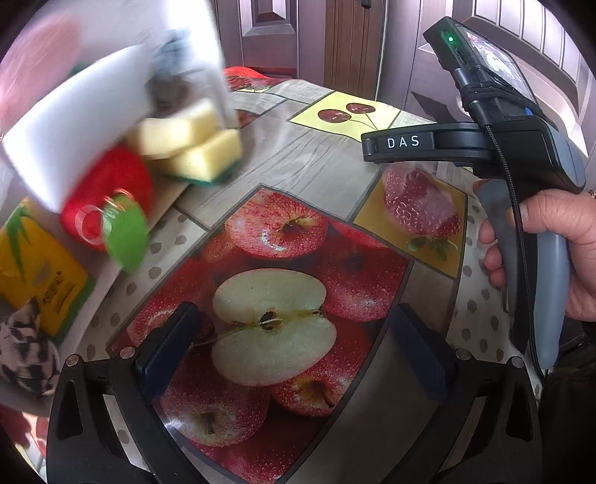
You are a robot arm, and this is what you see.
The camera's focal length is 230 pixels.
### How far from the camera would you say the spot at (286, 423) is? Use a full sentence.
The range from the camera to the spot at (286, 423) is 8.0 cm.

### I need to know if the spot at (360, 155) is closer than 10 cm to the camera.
no

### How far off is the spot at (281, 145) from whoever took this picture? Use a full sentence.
From the viewpoint of this photo, the spot at (281, 145) is 20.0 cm away.

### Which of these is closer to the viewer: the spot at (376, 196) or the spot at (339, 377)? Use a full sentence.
Comparing the spot at (376, 196) and the spot at (339, 377), the smaller distance from the camera belongs to the spot at (339, 377).

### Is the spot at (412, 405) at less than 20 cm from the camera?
yes

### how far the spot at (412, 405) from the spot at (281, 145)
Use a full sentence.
The distance from the spot at (412, 405) to the spot at (281, 145) is 21.9 cm.

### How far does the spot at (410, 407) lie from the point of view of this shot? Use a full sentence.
Looking through the camera, the spot at (410, 407) is about 8.0 cm away.

